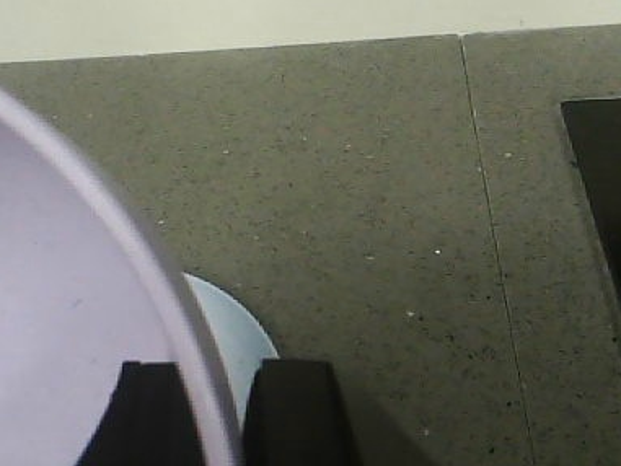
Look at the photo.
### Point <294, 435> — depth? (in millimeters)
I'd say 96 mm.

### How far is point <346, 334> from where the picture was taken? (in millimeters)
The camera is 470 mm from point <346, 334>.

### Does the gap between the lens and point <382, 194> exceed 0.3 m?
Yes.

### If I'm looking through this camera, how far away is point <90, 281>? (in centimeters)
Looks like 13.7 cm.

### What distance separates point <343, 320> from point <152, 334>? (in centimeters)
34.7 cm

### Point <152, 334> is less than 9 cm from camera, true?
No.

